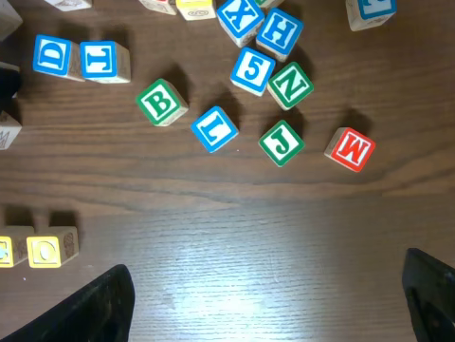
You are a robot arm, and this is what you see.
Moving straight along its axis, the tool tip reaches the level of the blue block at pixel column 213, row 127 after 0.185m.
Distance from the claw tips to the wooden block at pixel column 350, row 148 is estimated at 0.197m.
